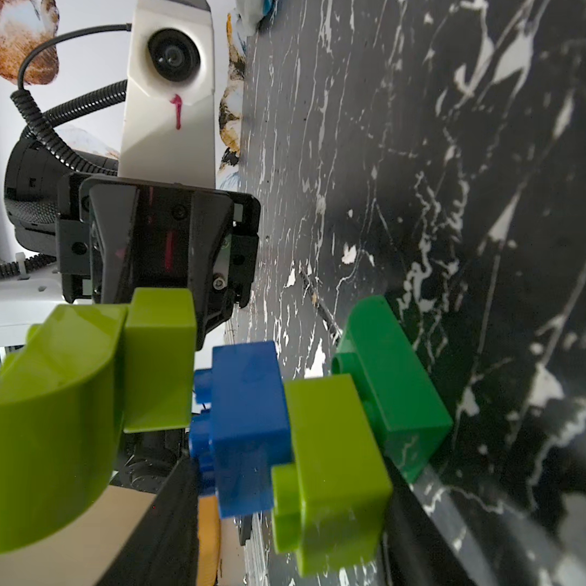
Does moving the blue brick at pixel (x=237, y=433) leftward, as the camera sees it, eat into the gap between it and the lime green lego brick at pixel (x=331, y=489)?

no

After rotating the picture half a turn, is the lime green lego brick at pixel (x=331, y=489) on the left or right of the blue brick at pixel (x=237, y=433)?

left

